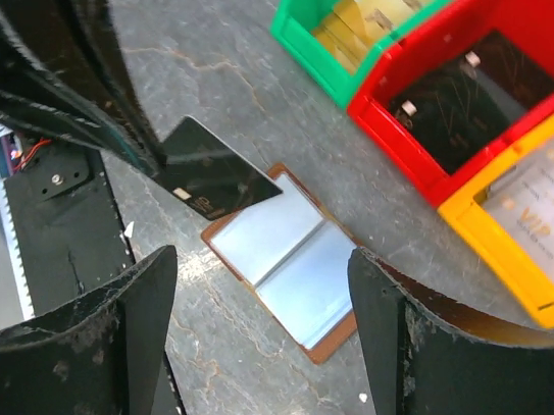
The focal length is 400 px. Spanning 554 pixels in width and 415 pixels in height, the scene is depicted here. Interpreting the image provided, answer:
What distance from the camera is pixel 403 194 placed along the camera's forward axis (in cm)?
37.3

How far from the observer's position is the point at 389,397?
0.335 ft

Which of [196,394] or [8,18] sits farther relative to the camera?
[196,394]

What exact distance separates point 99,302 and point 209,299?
0.294m

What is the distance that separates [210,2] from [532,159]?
0.378m

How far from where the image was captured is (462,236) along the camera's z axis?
1.073 feet

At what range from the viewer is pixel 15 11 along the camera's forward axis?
0.118 meters

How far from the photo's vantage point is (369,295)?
119mm

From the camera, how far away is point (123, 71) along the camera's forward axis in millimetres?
172

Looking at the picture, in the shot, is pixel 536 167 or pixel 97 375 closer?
pixel 97 375

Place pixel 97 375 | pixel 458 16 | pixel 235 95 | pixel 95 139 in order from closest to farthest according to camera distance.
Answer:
pixel 97 375, pixel 95 139, pixel 458 16, pixel 235 95

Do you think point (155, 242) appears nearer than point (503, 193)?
No

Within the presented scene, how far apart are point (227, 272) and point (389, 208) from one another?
164mm

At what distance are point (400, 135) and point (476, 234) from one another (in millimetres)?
100

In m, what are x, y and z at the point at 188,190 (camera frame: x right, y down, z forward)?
(-0.050, -0.010, 0.222)

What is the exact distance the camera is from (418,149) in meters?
0.332

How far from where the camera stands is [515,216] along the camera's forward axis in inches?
13.34

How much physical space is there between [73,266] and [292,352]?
238 millimetres

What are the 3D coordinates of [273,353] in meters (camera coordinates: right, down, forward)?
(-0.003, 0.130, 0.356)

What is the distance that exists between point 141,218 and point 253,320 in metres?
0.157

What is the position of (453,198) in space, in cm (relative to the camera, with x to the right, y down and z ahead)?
(14.1, -0.7, 32.2)

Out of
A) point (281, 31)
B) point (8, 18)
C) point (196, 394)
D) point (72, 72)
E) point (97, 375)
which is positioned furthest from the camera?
point (281, 31)

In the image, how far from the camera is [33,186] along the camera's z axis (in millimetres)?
431
